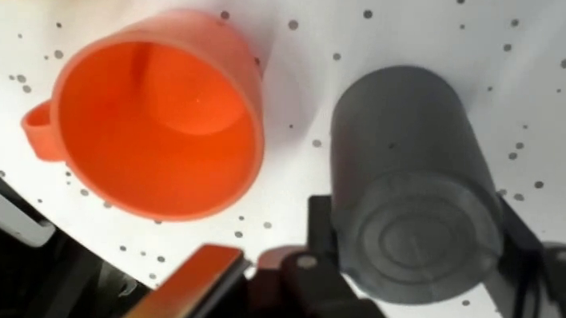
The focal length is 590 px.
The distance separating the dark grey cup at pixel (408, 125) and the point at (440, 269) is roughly 38 millimetres.
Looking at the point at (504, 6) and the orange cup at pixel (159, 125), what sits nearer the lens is the point at (504, 6).
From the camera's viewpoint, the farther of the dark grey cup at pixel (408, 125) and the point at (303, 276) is the dark grey cup at pixel (408, 125).
